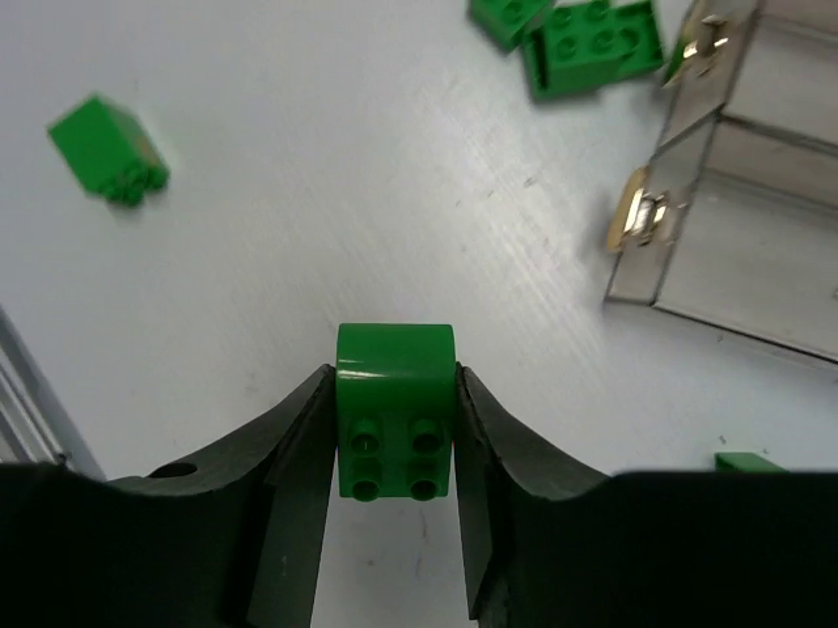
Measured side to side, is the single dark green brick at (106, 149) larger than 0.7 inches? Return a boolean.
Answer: true
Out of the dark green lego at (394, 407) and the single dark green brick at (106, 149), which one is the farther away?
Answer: the single dark green brick
